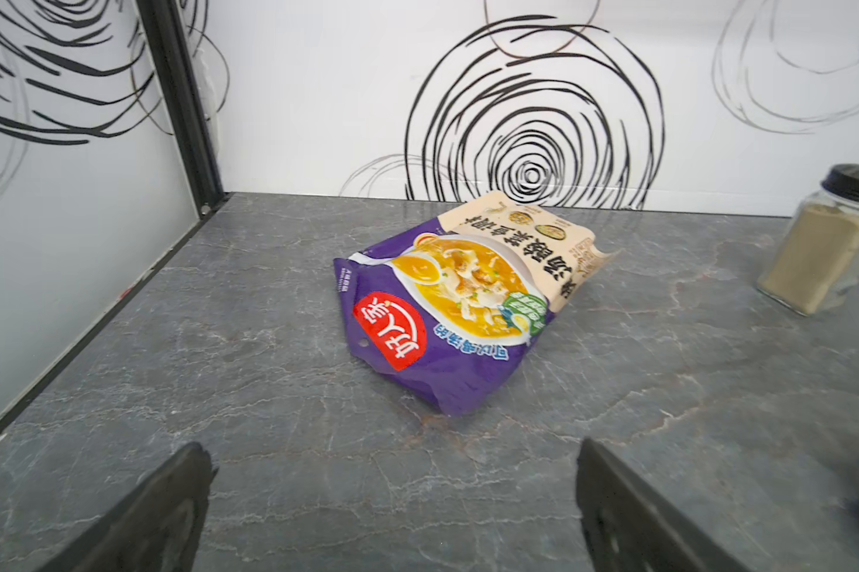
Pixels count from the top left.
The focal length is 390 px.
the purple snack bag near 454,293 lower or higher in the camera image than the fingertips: higher
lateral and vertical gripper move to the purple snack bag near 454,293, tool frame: right by 5.2 centimeters; down by 9.6 centimeters
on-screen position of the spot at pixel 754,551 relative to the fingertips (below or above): below
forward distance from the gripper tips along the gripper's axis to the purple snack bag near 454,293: 20.4 centimeters
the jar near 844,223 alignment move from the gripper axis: right by 32.8 centimeters; down by 3.2 centimeters
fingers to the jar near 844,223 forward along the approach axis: 19.2 centimeters
